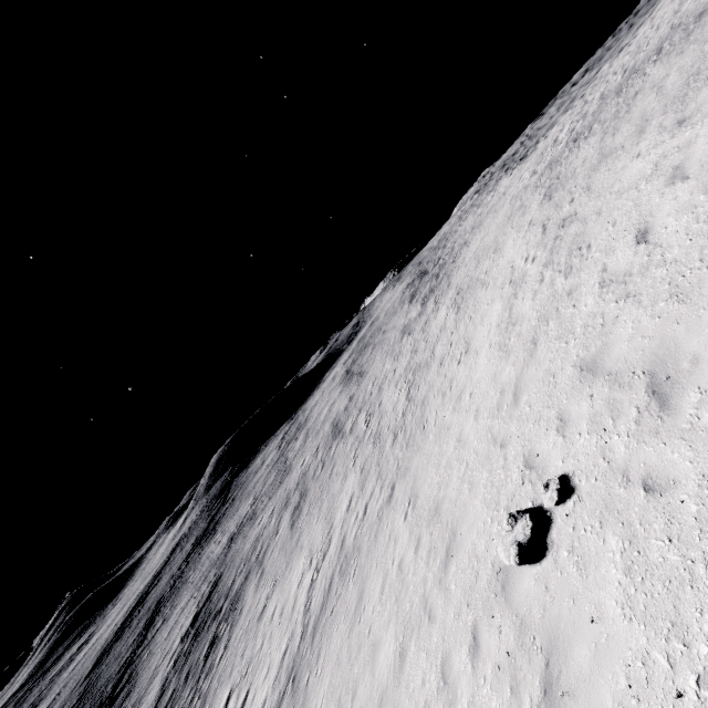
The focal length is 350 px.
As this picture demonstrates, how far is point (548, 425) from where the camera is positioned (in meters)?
7.21

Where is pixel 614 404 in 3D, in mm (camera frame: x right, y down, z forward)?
(4223, 816, 5738)

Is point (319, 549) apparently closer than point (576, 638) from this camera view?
No

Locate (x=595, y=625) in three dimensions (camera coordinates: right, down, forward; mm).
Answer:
(3003, 3374, 4398)

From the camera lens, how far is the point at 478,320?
630 inches

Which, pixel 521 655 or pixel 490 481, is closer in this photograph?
pixel 521 655

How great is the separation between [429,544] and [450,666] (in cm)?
320

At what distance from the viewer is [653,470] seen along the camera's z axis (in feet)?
15.0

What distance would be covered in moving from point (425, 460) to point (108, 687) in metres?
56.8

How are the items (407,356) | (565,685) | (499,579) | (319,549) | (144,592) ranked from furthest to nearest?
(144,592)
(407,356)
(319,549)
(499,579)
(565,685)

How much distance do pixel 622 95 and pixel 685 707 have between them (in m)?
19.0

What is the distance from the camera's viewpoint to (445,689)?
258 inches

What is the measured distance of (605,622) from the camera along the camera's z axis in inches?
169

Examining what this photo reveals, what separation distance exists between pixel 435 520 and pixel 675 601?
274 inches

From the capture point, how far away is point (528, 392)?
8602 millimetres

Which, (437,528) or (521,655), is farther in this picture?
(437,528)

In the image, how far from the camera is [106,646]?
2258 inches

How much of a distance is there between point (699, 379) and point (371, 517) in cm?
1369

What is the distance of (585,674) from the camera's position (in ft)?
13.9

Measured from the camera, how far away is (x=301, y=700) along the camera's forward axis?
1315 cm

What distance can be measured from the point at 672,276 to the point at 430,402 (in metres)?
11.0

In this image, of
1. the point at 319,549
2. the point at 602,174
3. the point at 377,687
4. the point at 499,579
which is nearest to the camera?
the point at 499,579

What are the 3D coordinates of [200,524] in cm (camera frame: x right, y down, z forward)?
(-2940, 3280, 6794)
